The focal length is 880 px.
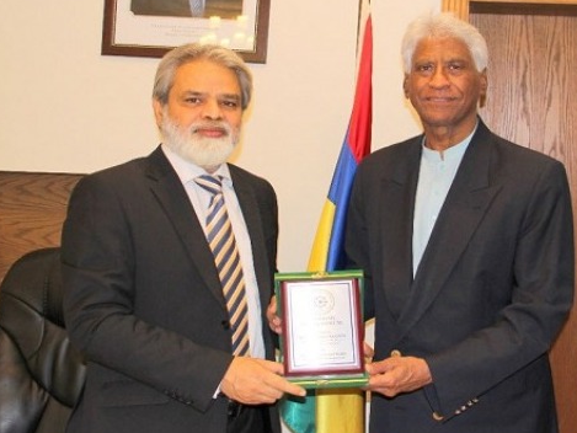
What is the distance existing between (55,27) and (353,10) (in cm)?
113

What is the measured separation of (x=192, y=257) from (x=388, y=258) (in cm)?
55

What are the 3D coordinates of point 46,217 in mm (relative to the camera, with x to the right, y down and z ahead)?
(-993, 2, 3590)

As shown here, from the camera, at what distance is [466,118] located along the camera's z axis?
7.98 feet

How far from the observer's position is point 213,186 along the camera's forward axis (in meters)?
2.31

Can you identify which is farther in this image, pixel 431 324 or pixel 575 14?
pixel 575 14

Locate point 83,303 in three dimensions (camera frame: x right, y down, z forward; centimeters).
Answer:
(-48, 20, 206)

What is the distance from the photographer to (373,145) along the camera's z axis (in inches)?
129

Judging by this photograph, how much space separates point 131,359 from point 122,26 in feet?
5.53

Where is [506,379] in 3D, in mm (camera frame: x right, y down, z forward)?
(550, 412, 2247)

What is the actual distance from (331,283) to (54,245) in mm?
1837

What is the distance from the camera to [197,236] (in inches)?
84.4

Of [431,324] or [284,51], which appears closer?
[431,324]

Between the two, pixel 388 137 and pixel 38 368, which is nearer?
pixel 38 368

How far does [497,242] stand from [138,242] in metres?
0.90

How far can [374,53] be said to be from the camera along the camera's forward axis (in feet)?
10.7

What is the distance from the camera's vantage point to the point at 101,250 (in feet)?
6.79

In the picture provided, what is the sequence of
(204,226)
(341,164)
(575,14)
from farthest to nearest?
(575,14) > (341,164) > (204,226)

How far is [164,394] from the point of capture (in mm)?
2050

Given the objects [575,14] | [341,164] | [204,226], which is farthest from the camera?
[575,14]

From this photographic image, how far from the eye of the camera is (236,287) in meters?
2.20

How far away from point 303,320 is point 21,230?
1921 mm

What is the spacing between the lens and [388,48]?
10.8 ft
